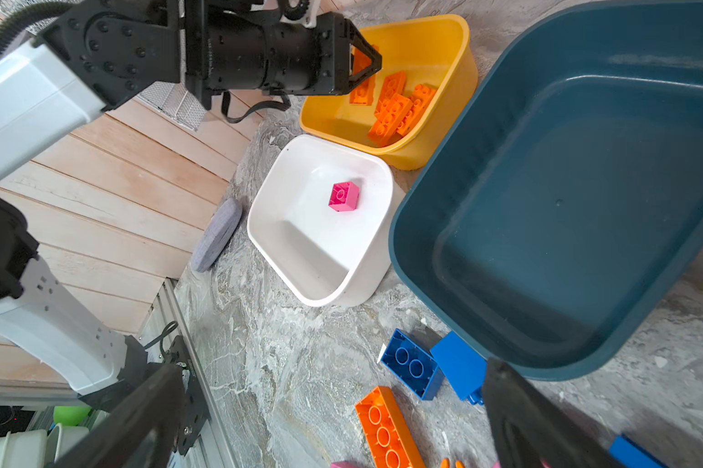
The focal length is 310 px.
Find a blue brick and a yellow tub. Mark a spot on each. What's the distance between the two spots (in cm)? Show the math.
Blue brick: at (406, 358), depth ≈ 27.7 cm
Yellow tub: at (424, 47), depth ≈ 38.8 cm
Difference in the image plane ≈ 32.3 cm
Depth difference = 38.8 - 27.7 = 11.1 cm
Straight-line distance = √(difference in the image plane² + depth difference²) = √(32.3² + 11.1²) = 34.2 cm
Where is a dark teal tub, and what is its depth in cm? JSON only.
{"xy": [618, 130], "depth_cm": 23.8}
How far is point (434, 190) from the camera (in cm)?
28.1
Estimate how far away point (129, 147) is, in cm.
67.2
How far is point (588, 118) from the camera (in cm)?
25.5
